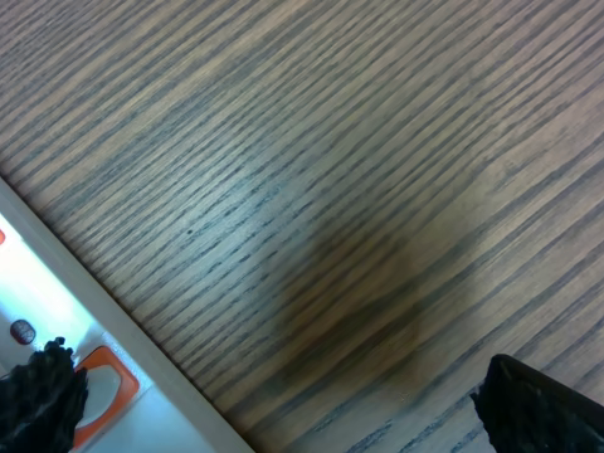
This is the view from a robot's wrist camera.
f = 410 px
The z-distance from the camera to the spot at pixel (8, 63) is 5.1 inches.
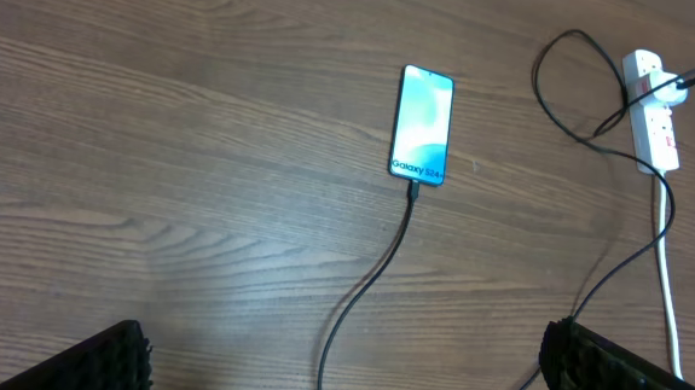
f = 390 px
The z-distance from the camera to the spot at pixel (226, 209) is 16.7 inches.
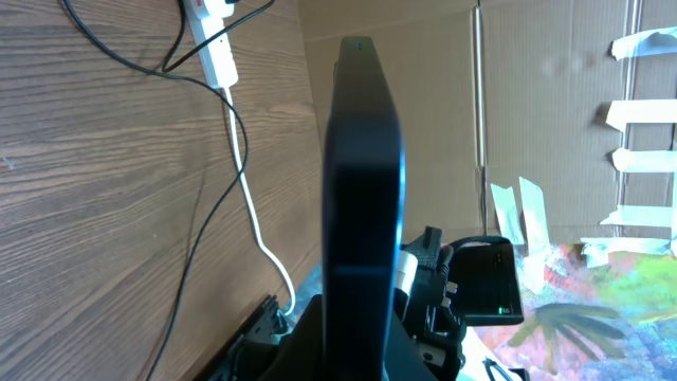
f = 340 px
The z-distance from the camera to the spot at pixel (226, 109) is 23.9 inches.
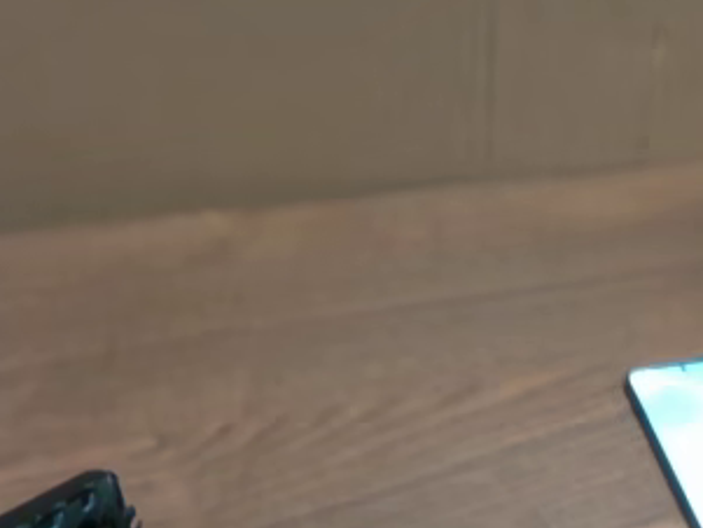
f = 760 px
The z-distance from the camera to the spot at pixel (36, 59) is 24.0 inches.
